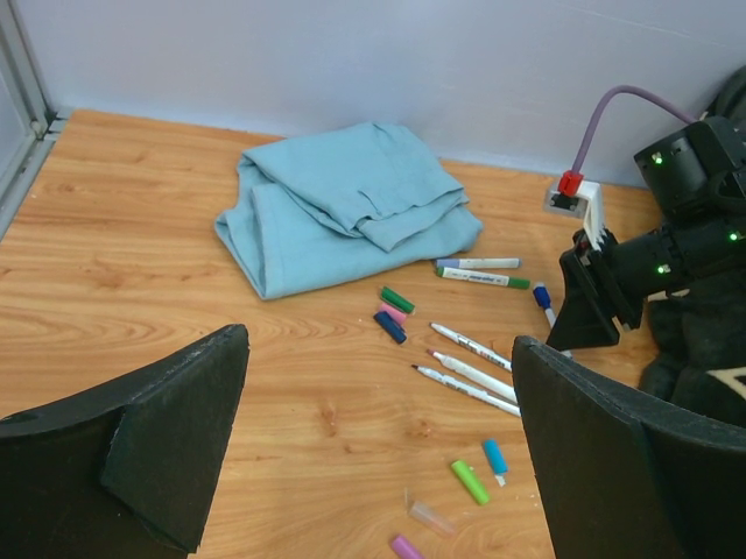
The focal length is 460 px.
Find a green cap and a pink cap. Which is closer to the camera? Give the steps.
Green cap: pixel (459, 466), depth: about 40.7 cm
Pink cap: pixel (392, 311), depth: about 49.8 cm
Depths: 40.7 < 49.8
Closer to the camera: green cap
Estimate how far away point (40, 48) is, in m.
0.548
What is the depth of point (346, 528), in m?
0.364
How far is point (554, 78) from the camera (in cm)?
65.2
